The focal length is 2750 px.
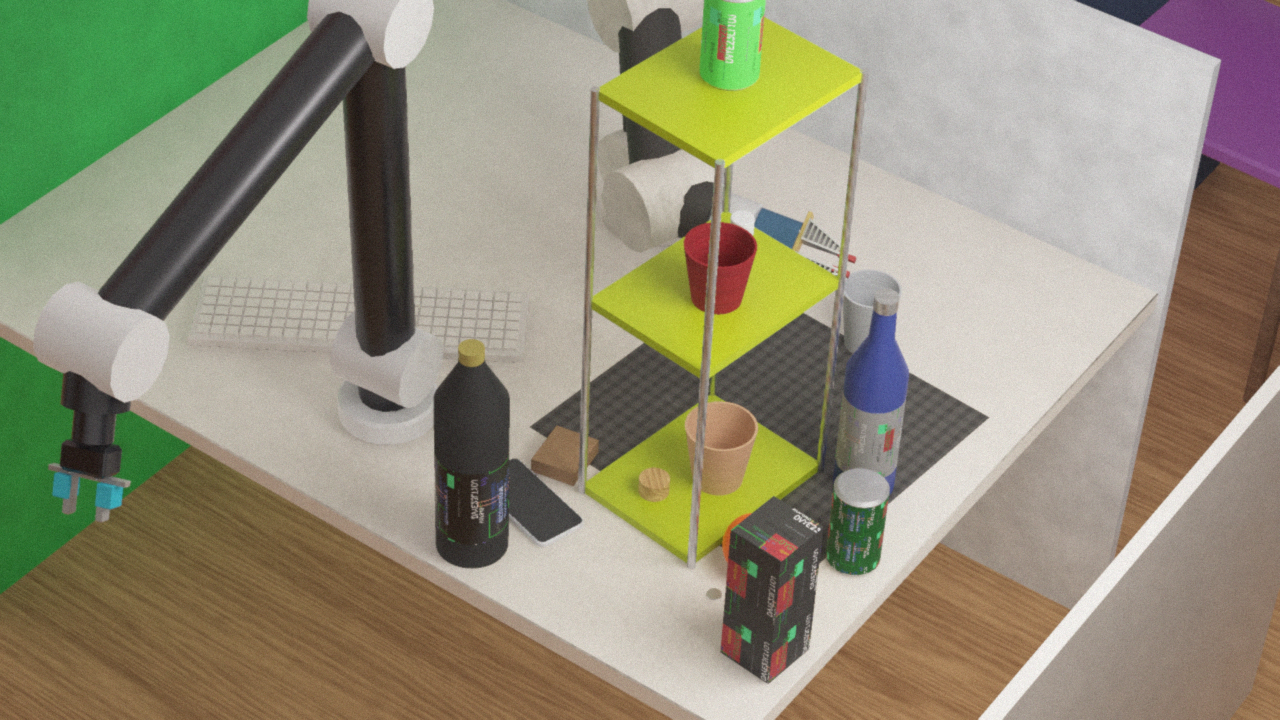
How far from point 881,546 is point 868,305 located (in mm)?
440

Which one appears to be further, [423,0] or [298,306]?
[298,306]

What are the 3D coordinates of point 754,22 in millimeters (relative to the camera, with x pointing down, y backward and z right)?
(-361, -2942, 122)

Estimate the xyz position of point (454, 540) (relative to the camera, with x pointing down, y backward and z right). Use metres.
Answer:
(0.214, -3.257, -0.219)

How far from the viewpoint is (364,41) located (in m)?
3.03

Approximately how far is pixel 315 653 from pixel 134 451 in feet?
1.52

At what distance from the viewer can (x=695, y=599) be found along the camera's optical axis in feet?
10.69

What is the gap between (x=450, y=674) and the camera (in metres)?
4.01

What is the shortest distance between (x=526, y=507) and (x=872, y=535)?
42.6cm

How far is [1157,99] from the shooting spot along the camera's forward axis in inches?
139.79

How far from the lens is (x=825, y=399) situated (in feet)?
10.99

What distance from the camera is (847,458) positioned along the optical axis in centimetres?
335.6

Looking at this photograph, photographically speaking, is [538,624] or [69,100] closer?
[538,624]

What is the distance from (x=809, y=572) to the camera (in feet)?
10.17

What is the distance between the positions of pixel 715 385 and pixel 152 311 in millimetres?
857

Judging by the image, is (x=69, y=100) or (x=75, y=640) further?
(x=75, y=640)

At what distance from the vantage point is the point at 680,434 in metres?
3.46
